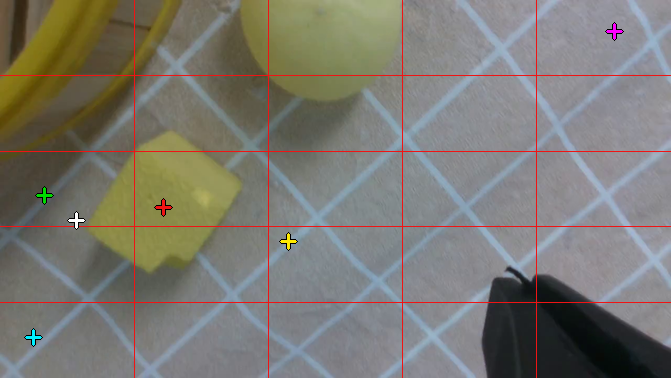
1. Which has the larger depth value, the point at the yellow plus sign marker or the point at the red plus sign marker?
point at the yellow plus sign marker
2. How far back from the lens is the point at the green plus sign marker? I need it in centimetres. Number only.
19.5
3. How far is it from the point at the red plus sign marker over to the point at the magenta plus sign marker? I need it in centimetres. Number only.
19.1
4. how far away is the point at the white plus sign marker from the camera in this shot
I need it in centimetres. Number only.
19.7
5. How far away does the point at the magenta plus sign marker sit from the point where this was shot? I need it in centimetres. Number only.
19.7
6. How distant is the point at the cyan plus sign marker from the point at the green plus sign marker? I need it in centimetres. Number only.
6.4
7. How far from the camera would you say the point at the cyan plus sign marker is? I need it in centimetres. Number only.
20.6
